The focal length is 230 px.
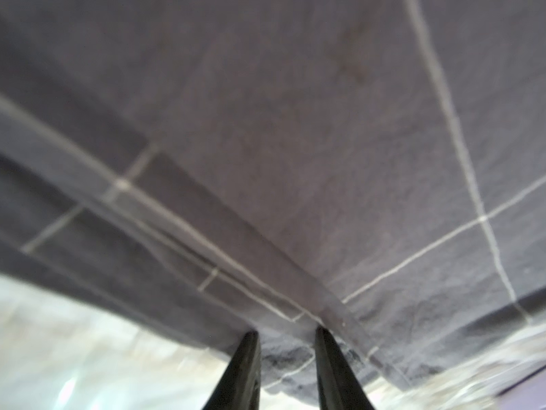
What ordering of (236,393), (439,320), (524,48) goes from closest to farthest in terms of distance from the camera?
(524,48) < (236,393) < (439,320)

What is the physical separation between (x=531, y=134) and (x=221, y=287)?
92mm

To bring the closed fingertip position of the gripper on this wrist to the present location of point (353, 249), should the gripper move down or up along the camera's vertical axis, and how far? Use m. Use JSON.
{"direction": "up", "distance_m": 0.038}

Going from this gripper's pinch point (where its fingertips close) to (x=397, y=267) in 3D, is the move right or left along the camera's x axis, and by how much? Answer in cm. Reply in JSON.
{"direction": "right", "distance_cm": 3.9}

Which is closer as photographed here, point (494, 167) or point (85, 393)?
point (494, 167)

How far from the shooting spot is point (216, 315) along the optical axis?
87mm

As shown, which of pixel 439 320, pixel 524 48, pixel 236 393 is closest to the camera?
pixel 524 48

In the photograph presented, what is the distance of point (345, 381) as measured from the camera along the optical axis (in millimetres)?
63

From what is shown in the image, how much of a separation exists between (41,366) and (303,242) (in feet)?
0.377

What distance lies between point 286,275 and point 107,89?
0.216 feet

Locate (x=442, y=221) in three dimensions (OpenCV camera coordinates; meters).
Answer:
(0.051, 0.005, 0.065)

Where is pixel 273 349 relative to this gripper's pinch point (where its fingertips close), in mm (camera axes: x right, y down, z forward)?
(-7, 9, 8)

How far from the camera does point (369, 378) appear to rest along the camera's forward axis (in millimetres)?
136

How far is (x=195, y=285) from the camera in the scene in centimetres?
7.6

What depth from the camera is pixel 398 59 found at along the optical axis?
0.043 meters

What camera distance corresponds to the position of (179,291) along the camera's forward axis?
80 mm

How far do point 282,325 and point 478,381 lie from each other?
0.192 m

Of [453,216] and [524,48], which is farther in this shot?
[453,216]

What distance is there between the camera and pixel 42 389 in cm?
10.9

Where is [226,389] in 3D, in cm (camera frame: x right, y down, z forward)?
(-1.3, 4.8, 6.4)

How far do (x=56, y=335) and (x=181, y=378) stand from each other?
58 millimetres

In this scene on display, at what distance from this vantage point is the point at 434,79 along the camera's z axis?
0.144ft

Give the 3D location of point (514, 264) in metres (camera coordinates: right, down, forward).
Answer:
(0.089, 0.020, 0.077)

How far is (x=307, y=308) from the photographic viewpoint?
0.087 metres

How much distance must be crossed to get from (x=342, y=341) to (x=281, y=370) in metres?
0.035

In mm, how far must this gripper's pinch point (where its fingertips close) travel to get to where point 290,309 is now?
17
